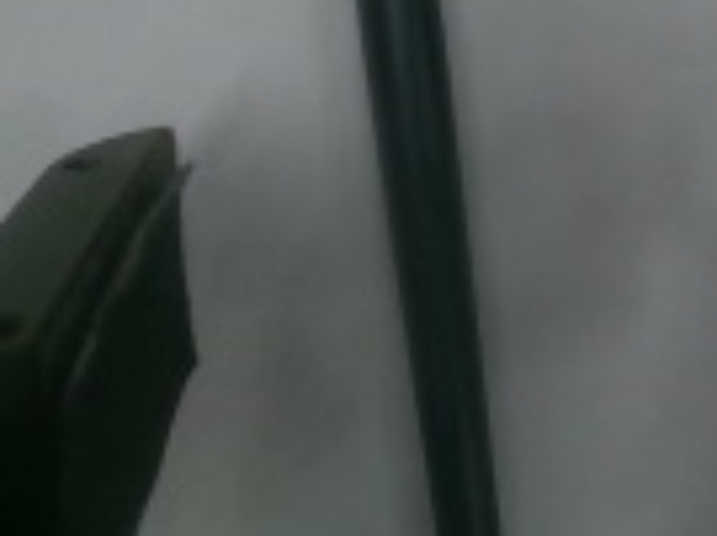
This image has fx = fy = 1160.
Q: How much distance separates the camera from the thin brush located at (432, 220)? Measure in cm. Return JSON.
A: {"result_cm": 11.6}
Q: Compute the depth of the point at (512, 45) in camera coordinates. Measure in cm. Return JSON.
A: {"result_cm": 11.9}
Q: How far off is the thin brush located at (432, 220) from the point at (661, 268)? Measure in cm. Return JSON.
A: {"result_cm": 2.7}
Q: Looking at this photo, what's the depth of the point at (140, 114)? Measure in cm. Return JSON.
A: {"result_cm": 11.8}
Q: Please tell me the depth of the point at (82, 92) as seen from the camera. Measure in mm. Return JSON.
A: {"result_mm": 118}
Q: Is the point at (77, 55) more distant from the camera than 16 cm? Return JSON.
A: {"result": false}
